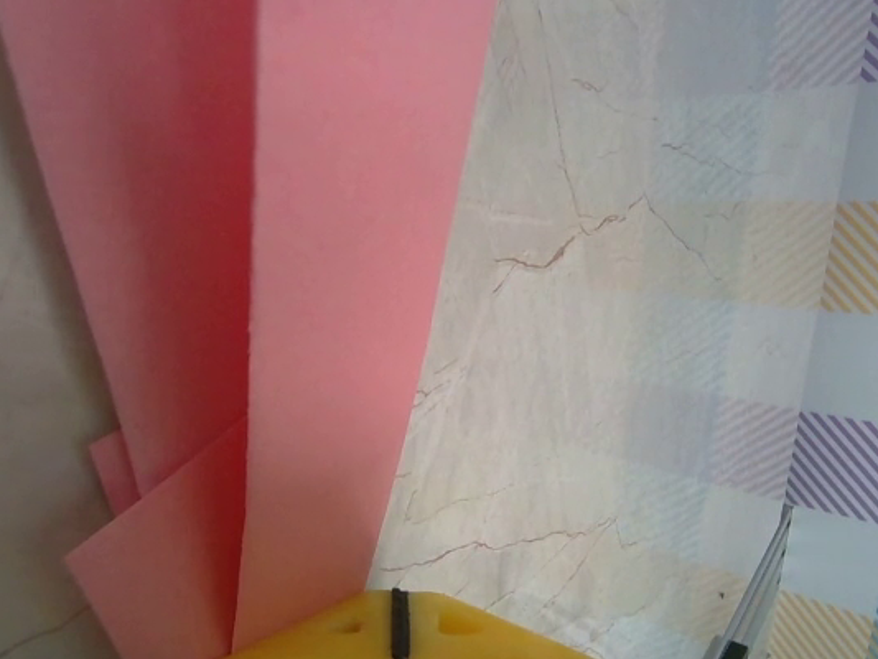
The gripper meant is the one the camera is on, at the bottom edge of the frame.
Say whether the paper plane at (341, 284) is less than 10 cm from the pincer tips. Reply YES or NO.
YES.

